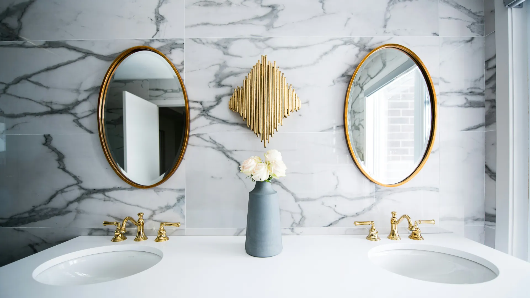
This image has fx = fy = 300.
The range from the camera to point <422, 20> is 144.7 cm.
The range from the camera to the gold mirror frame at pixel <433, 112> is 144.1 cm.
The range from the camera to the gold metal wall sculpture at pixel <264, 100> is 141.1 cm.
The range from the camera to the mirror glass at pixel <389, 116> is 143.5 cm.
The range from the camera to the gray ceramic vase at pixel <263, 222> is 120.2 cm.
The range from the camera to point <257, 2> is 144.1 cm.
